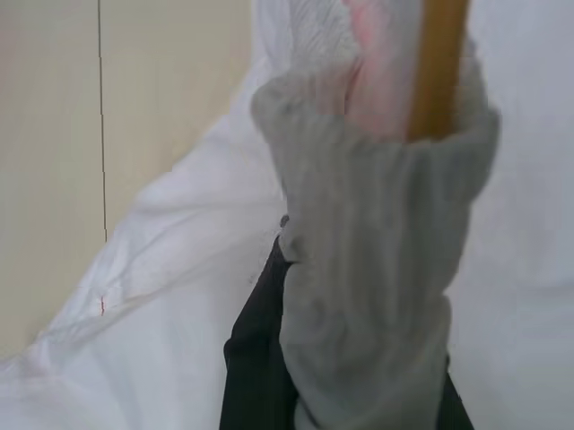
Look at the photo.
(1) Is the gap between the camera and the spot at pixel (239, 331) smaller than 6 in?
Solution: Yes
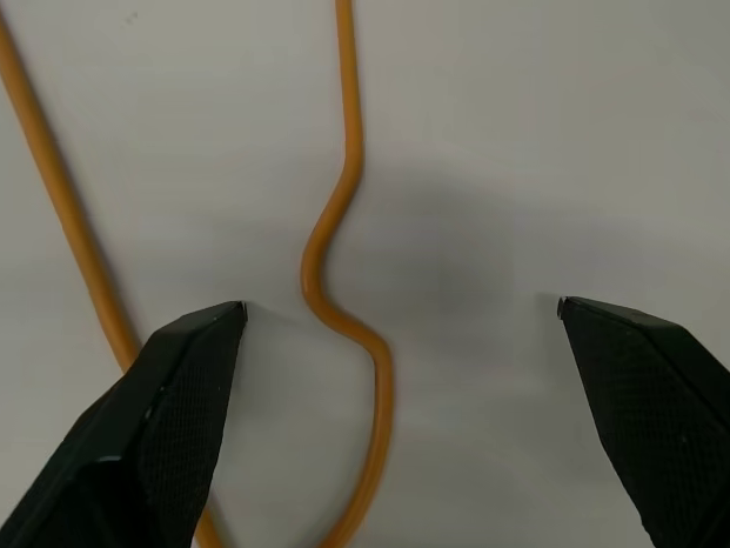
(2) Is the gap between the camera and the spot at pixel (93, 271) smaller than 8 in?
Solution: Yes
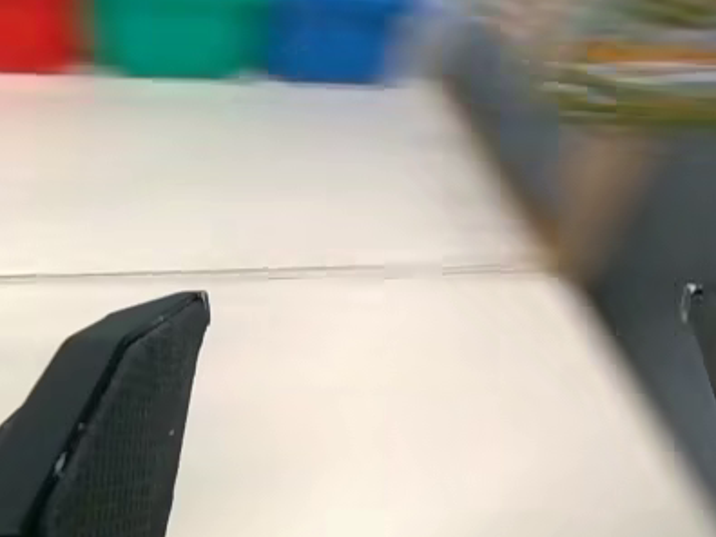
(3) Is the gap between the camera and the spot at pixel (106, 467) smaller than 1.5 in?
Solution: No
